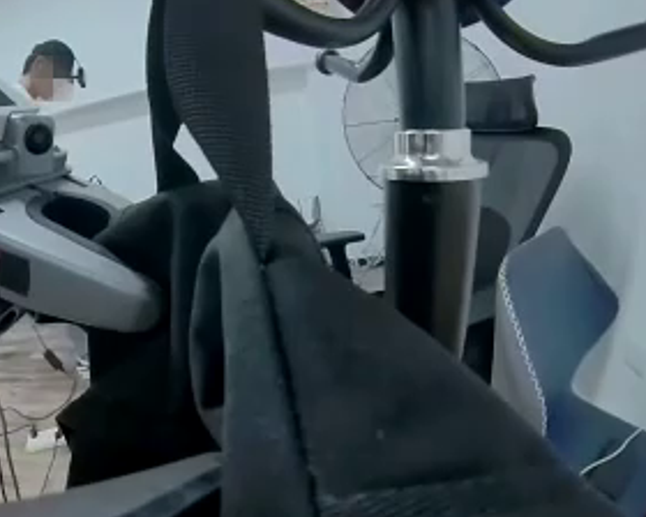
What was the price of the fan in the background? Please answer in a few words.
The photo cannot tell.

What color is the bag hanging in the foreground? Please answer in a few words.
It is black.

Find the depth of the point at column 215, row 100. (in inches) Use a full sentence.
The z-distance from the camera to the point at column 215, row 100 is 4.0 inches.

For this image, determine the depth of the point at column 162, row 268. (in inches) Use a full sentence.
In this image, the depth of the point at column 162, row 268 is roughly 5.4 inches.

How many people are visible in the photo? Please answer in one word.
One

